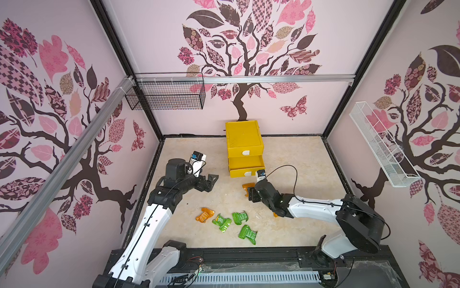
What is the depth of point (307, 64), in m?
0.917
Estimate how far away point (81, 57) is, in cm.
63.4
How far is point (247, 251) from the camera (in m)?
0.783
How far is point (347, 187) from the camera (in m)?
1.026
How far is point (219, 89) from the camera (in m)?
1.028
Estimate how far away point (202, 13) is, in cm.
75.5
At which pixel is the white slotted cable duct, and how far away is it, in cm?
(194, 277), 70.9 cm
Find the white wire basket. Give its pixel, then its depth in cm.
(390, 159), 76.2 cm
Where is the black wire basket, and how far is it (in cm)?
(148, 91), 107.0 cm
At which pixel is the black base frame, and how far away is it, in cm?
(366, 267), 73.2 cm
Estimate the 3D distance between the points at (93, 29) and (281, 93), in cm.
92.3
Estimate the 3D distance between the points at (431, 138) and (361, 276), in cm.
59.3
